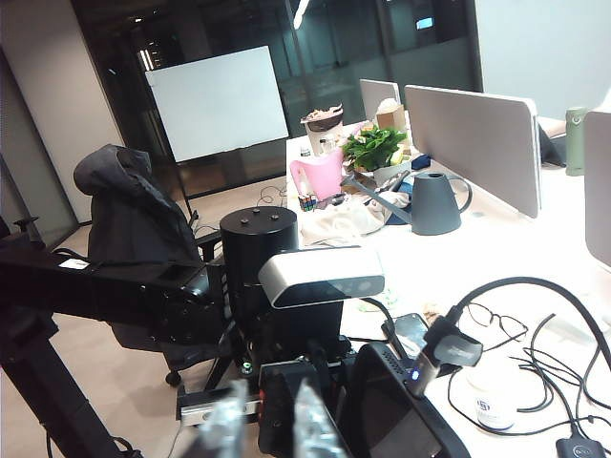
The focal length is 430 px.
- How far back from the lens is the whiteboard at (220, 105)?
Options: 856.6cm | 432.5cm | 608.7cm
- 432.5cm
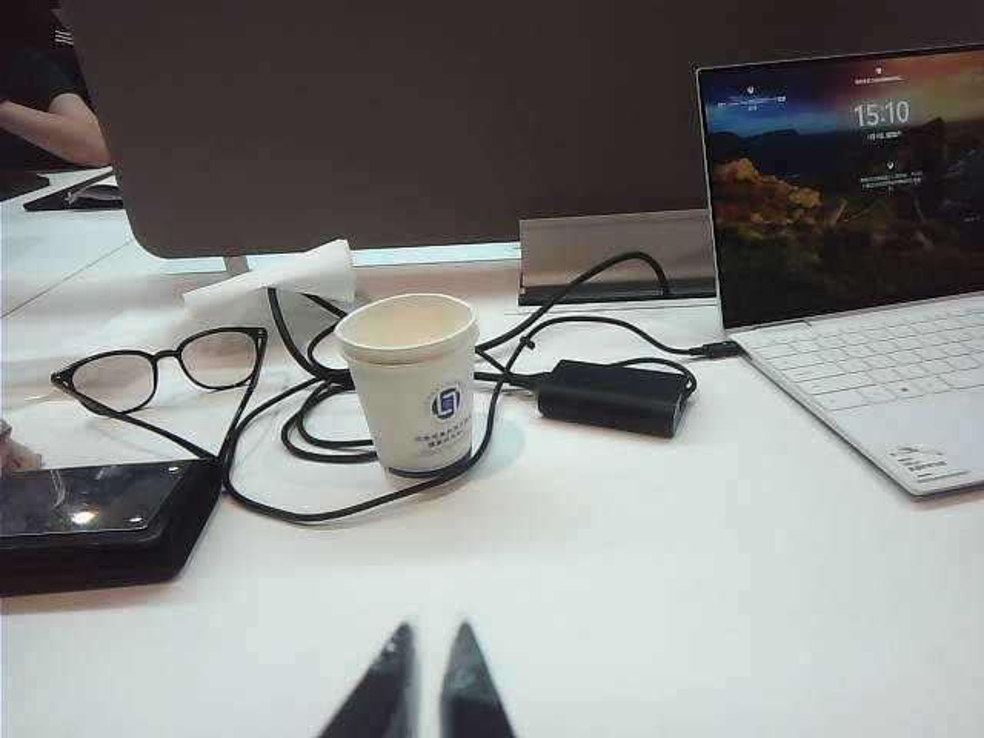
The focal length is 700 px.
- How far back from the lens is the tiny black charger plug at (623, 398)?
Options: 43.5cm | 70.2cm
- 43.5cm
